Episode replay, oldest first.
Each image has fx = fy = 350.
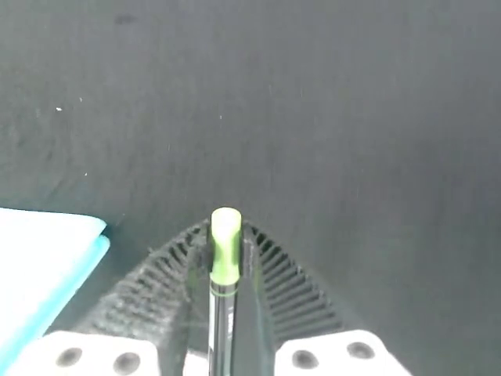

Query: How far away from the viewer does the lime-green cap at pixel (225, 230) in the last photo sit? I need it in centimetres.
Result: 12.4 centimetres
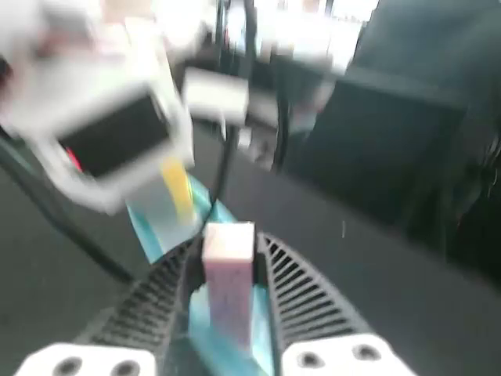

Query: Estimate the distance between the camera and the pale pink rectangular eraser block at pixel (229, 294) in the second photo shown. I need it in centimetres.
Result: 12.9 centimetres
